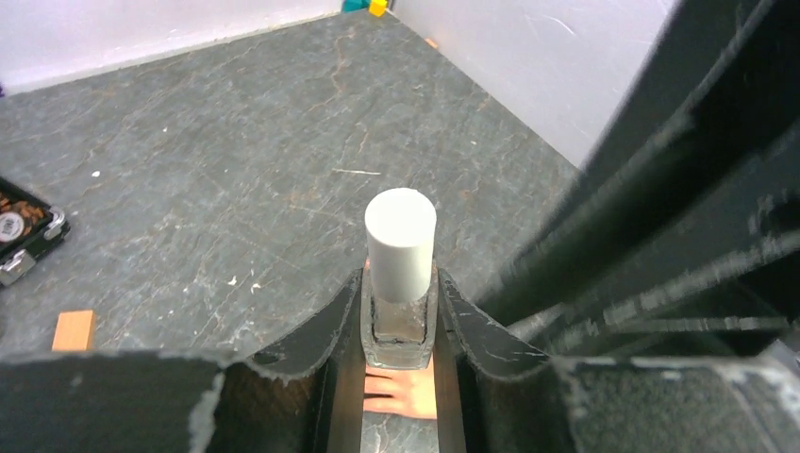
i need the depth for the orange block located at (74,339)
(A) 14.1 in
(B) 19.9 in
A
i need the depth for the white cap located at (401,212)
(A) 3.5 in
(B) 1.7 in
A
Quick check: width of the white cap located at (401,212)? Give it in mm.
14 mm
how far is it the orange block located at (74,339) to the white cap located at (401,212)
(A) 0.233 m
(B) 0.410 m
B
